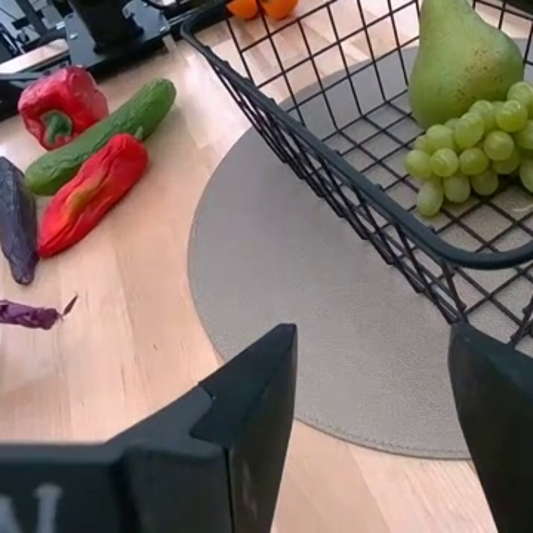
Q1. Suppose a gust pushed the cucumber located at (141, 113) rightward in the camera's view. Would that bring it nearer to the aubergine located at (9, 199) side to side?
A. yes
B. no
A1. B. no

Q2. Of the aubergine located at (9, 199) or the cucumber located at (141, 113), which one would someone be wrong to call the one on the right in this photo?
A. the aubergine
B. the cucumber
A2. A. the aubergine

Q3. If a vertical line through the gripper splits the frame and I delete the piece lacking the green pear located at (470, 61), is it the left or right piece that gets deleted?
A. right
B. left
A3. B. left

